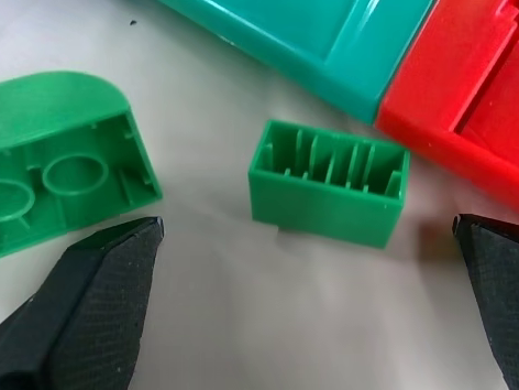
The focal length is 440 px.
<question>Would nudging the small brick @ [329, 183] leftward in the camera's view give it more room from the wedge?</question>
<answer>No</answer>
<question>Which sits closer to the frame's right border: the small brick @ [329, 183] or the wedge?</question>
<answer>The small brick</answer>
